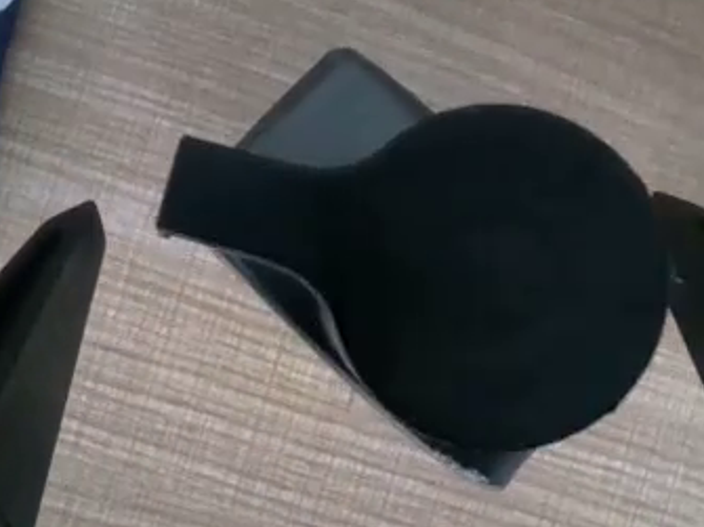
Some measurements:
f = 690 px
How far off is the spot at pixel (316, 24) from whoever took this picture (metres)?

Around 0.187 m.

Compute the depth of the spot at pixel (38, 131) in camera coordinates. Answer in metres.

Roughly 0.178 m.

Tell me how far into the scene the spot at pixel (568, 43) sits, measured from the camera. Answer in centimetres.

Its depth is about 19.4 cm.

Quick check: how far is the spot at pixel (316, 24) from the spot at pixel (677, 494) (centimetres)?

Approximately 16.4 cm.

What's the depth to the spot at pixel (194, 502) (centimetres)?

17.8 cm, roughly.

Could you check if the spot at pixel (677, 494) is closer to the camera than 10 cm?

No.

